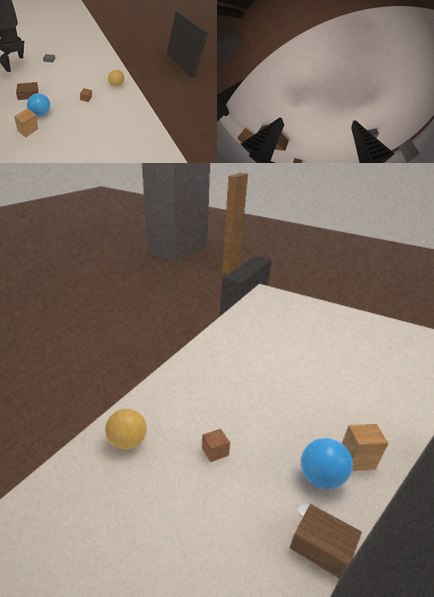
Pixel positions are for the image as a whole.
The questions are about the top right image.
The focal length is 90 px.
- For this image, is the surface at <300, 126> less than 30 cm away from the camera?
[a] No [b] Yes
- b
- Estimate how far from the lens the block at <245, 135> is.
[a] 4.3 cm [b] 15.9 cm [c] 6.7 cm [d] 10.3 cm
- b
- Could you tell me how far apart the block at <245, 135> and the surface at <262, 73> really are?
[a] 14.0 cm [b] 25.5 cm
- b
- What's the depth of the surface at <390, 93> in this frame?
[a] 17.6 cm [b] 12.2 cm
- b
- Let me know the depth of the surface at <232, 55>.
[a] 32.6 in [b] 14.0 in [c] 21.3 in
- a
